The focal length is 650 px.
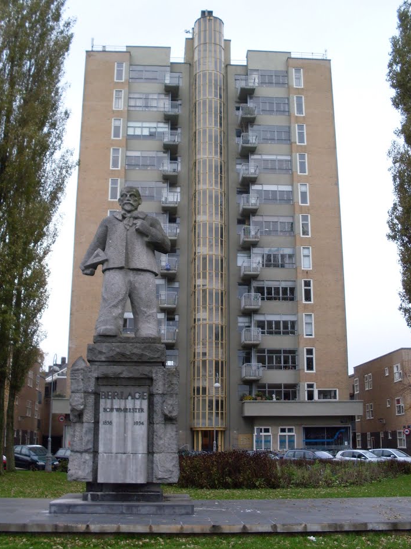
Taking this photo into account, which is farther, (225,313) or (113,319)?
(225,313)

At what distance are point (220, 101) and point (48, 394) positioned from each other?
3957cm

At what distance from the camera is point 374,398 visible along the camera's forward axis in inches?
2414

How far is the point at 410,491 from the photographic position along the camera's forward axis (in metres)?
18.2

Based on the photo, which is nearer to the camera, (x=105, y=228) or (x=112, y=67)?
(x=105, y=228)

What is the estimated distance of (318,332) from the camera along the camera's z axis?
2054 inches

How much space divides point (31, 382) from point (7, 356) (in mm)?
48814

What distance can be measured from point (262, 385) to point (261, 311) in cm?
586

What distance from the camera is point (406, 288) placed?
2429 cm

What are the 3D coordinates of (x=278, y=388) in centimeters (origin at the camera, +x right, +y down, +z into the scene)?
(568, 889, 5077)

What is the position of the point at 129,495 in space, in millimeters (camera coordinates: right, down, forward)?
(-1337, 3866, 11383)

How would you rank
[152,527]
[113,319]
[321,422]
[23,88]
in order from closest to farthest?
[152,527] < [113,319] < [23,88] < [321,422]

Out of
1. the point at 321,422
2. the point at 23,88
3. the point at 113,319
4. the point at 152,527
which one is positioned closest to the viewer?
the point at 152,527

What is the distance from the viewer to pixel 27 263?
23.2m

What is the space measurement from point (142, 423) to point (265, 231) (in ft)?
142

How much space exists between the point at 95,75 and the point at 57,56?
32.7 m

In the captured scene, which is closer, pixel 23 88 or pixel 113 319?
pixel 113 319

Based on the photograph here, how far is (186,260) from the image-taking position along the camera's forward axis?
53835 mm

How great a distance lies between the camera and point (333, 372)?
51.6 meters

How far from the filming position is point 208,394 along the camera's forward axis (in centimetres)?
4912

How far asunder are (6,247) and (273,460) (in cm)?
1186

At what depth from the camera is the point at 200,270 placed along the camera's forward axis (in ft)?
169

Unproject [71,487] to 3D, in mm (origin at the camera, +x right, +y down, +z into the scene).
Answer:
(-4150, 6559, 20055)
